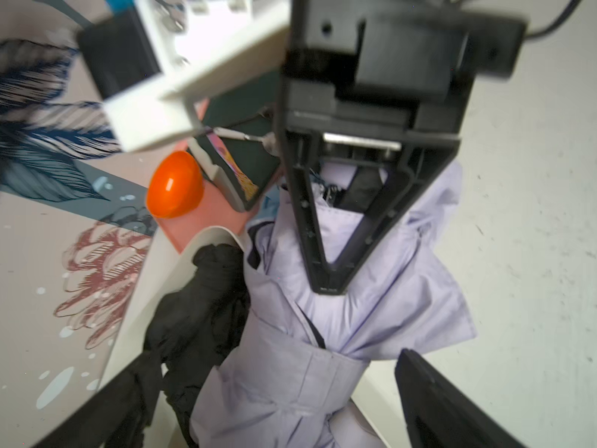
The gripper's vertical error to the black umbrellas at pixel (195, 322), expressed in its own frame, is 0.16 m down.
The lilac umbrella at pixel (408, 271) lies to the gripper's right.
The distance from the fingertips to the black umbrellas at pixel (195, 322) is 0.25 m.
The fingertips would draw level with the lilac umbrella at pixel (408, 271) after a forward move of 0.03 m.
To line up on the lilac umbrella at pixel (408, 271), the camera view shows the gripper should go up.
